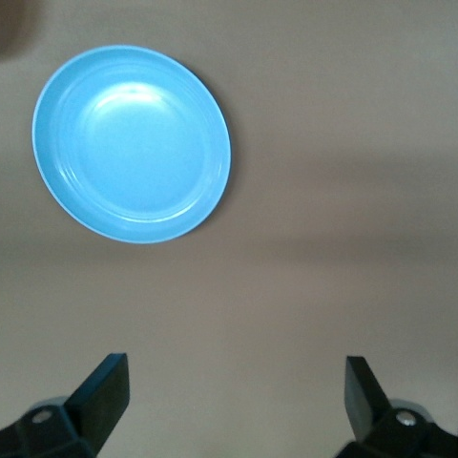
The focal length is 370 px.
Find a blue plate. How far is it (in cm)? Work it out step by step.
Location: (130, 133)
Endpoints: (32, 144), (229, 144)
Span in pixels = 229 - 32 = 197 px
Actual span: about 19.9 cm
Depth = focal length * actual span / span in pixels = 370 * 19.9 / 197 = 37.4 cm
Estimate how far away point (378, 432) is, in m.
0.099
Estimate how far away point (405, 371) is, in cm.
51.0
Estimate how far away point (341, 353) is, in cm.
49.5
